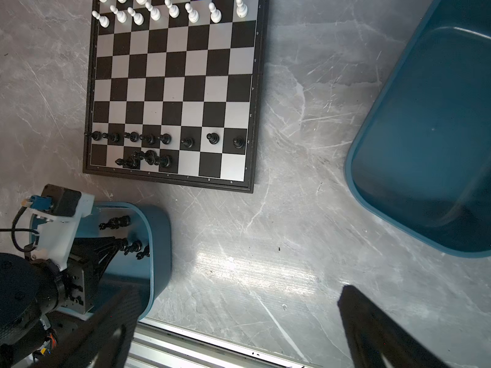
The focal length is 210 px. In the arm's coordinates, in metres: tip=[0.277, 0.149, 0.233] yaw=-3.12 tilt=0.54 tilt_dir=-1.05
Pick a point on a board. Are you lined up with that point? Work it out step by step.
Board: at (174, 73)
Where the gripper would land: (277, 215)
Error right in the picture ≈ -0.158 m
Error up in the picture ≈ 0.206 m
Picture right, in the arm's axes = (cos(yaw), sin(yaw)) = (cos(-3.12), sin(-3.12)) = (-1.000, -0.022)
Picture up, in the arm's axes = (-sin(yaw), cos(yaw)) = (0.022, -1.000)
Move = error right × picture right + error up × picture up = -0.158 × (-1.000, -0.022) + 0.206 × (0.022, -1.000) = (0.163, -0.203) m
Target = tip + move = (0.277, 0.149) + (0.163, -0.203) = (0.440, -0.054) m
Distance to move = √(0.163² + (-0.203)²) = 0.260 m
Lined up (within 0.02 m)? 0.260 ≥ 0.02, so no
